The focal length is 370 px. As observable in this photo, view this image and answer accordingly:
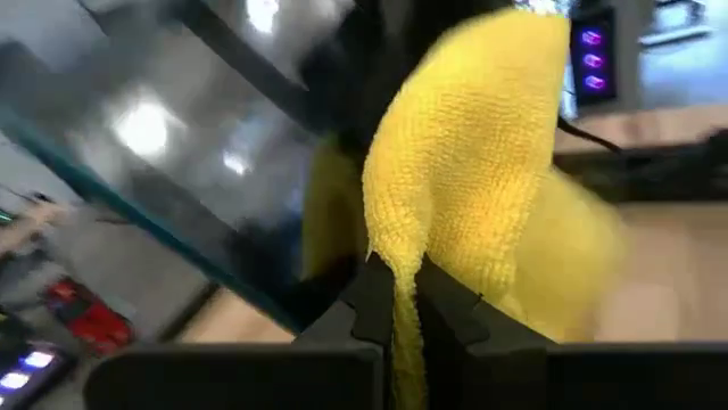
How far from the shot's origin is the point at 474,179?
0.11m

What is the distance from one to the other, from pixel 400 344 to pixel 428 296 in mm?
14

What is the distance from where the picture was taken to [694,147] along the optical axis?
340mm

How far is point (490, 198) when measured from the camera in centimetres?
11.3

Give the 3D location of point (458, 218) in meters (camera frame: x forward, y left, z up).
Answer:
(0.111, -0.028, -0.003)

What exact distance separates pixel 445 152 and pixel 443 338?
5.9cm

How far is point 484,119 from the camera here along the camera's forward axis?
11.2 centimetres

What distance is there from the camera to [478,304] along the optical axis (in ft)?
0.24

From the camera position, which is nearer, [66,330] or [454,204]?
[454,204]

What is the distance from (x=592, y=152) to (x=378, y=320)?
1.397 feet

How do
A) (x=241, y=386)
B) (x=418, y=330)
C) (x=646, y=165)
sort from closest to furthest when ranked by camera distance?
(x=241, y=386)
(x=418, y=330)
(x=646, y=165)

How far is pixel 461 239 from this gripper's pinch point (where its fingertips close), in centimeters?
2.1

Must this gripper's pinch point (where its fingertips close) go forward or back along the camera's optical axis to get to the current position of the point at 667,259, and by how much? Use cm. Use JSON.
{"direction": "forward", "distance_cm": 18.6}

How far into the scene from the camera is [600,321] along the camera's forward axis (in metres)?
0.28

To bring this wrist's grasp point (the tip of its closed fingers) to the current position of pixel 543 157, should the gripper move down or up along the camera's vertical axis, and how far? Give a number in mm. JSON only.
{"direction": "up", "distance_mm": 35}

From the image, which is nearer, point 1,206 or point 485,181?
point 485,181

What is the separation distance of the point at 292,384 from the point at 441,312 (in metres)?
0.04

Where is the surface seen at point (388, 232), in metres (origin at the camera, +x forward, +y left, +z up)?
(0.098, -0.006, -0.006)

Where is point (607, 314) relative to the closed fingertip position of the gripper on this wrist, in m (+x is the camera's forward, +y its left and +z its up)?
(0.168, -0.173, -0.061)

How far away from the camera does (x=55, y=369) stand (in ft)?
6.20

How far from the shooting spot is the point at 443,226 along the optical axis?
111mm

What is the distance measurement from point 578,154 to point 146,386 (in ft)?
1.52

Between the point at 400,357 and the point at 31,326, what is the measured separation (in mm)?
2557

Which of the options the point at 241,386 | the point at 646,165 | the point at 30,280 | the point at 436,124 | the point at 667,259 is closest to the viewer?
the point at 241,386

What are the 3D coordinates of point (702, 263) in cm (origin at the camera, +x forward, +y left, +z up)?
(28.2, -26.0, -4.2)

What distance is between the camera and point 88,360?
1.96m

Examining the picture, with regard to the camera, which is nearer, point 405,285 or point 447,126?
point 405,285
